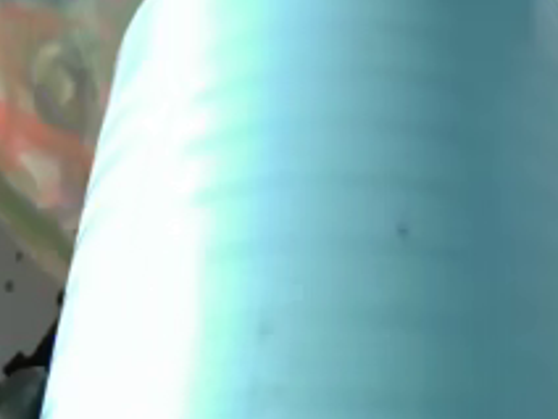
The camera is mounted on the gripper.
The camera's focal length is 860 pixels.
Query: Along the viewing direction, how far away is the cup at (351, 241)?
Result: about 0.076 meters
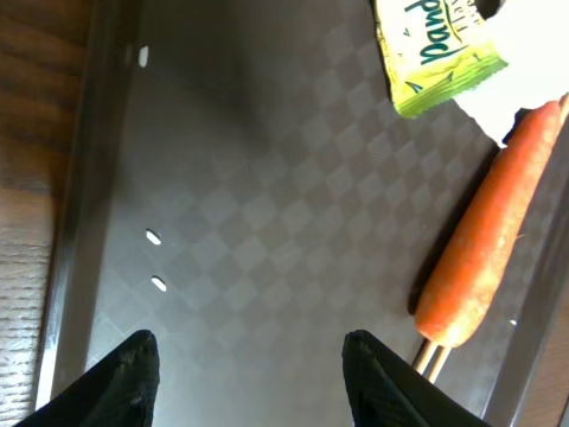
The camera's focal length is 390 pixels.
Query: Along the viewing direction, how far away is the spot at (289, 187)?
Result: about 0.158 meters
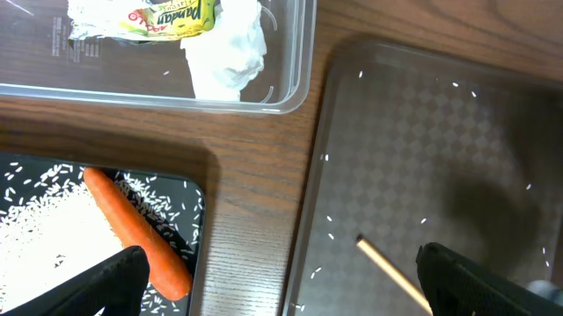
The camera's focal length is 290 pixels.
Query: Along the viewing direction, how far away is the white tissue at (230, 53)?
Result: about 0.248 meters
